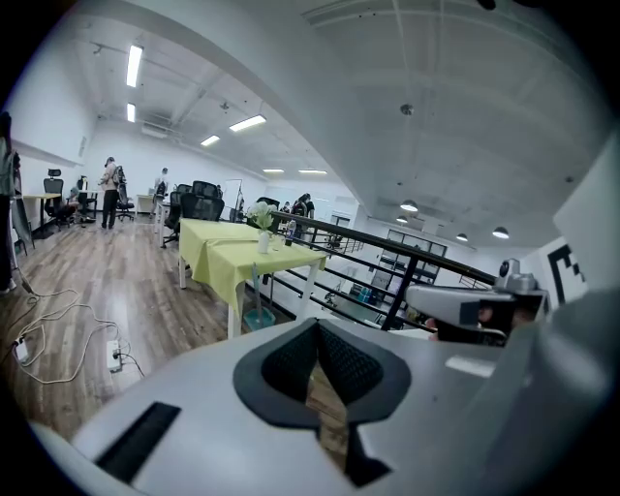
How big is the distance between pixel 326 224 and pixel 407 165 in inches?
147.27

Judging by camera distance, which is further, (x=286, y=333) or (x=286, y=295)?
(x=286, y=295)

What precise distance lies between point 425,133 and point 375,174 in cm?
189.4

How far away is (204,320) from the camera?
1023 millimetres

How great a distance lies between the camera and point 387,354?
0.059m

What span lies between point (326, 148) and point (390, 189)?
12.057 ft

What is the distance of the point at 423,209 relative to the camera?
538.1cm

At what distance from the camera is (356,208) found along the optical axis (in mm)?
5541

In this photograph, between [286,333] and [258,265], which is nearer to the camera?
[286,333]

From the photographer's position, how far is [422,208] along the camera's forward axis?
5350 mm

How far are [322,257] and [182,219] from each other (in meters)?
1.343

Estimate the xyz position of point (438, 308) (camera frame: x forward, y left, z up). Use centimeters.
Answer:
(10.1, -11.2, -5.5)

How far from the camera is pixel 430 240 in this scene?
608.9 cm

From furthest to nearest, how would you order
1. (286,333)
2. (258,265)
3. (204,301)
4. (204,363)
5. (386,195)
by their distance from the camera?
(386,195) → (204,301) → (258,265) → (286,333) → (204,363)

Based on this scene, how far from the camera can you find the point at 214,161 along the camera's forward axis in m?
4.615

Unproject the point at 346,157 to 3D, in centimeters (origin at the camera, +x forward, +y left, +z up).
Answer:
(258.7, -66.0, 177.1)

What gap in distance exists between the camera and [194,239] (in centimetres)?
81.3

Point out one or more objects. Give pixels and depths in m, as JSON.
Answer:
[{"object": "table", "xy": [238, 253], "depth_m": 0.703}]
